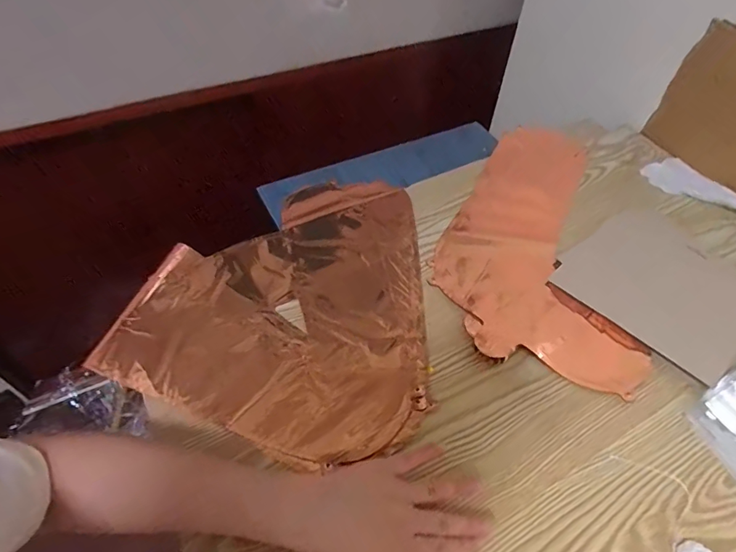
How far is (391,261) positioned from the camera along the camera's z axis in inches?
22.24

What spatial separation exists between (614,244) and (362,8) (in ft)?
2.74

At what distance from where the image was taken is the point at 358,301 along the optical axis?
526 millimetres

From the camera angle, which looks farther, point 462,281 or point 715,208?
point 715,208

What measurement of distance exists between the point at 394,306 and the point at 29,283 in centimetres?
92.0

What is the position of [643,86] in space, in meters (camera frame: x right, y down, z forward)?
(0.651, -0.447, 1.069)

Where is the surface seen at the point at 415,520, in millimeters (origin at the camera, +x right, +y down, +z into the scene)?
(38, 197, 365)

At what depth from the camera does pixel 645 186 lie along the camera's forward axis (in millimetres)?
681

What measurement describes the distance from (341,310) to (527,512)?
26.7 cm

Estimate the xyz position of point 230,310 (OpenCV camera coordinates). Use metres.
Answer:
(-0.154, 0.038, 0.507)

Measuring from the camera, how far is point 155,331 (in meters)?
0.49

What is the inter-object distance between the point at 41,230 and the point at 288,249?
69.2 centimetres

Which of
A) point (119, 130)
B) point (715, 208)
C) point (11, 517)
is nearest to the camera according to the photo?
point (11, 517)

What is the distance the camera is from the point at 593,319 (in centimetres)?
52.2

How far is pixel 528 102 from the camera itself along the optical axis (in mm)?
1119

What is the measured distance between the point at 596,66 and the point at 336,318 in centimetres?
95.6

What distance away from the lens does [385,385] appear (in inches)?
18.14

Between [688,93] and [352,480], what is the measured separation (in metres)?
0.71

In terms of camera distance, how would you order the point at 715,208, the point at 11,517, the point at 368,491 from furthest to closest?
the point at 715,208
the point at 368,491
the point at 11,517

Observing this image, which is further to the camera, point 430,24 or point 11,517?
point 430,24

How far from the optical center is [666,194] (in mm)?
669

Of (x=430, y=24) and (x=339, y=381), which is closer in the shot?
(x=339, y=381)

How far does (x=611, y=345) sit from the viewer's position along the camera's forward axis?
0.50m
